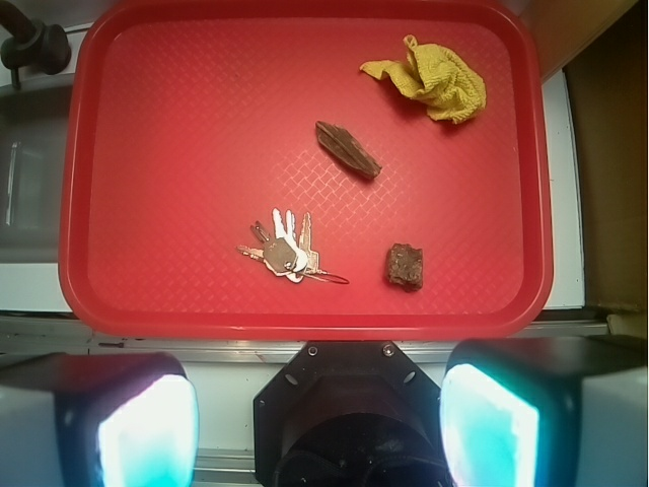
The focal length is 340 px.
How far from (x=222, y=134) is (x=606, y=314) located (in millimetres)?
358

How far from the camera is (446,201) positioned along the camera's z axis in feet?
0.90

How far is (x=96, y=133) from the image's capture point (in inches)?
11.26

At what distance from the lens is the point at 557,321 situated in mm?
267

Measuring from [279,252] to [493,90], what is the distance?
9.10 inches

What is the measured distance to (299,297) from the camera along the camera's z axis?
0.27 meters

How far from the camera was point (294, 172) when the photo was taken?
27.9 centimetres

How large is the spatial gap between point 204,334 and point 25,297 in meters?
0.17

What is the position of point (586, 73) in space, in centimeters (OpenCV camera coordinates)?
(24.0, -15.1, 26.0)

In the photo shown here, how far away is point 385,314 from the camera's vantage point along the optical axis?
0.27 meters

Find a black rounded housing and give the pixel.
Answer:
(350, 406)

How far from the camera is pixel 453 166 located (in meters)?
0.28

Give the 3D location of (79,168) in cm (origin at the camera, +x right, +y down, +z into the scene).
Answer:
(-19.5, -6.8, 27.5)

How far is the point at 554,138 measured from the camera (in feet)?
0.91

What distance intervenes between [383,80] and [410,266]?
160 millimetres
